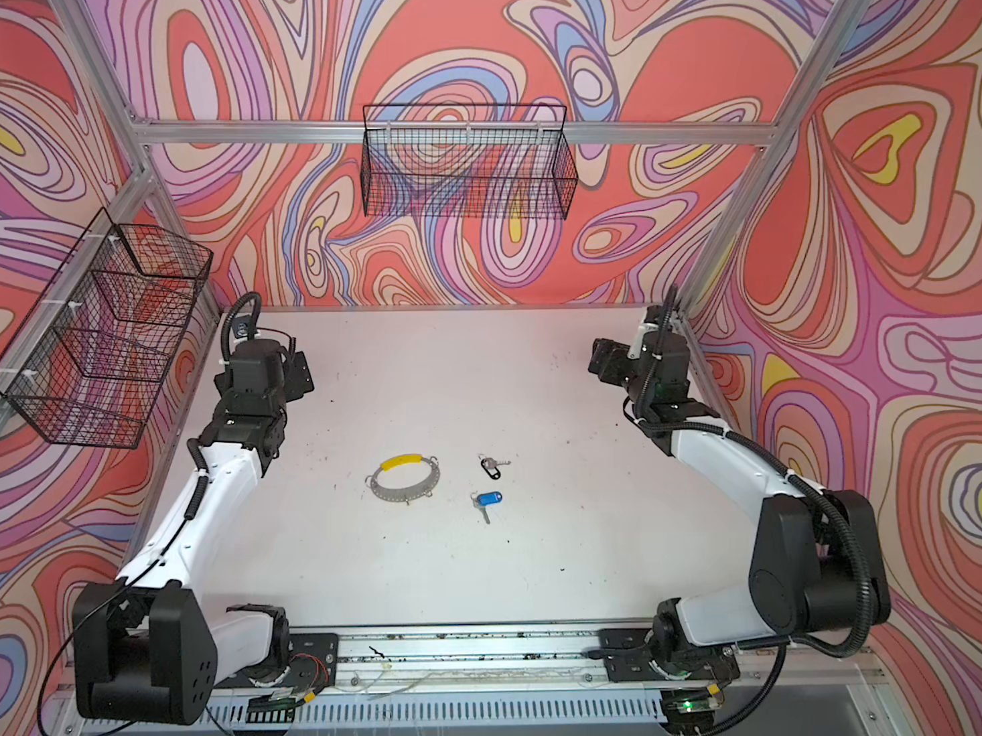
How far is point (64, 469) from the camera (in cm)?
75.8
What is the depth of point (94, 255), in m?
0.777
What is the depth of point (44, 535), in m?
0.711
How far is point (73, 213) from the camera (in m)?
0.783
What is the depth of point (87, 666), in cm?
39.8
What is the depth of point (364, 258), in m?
1.172
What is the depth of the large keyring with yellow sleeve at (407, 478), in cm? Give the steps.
Edge pixels: (374, 492), (440, 465)
Real size ≈ 13.6 cm
Apparent size = √((440 - 374)² + (492 - 465)²) = 71 px
Focal length ≈ 490 px
Depth = focal length × real size / apparent size = 490 × 13.6 / 71 = 93.9 cm
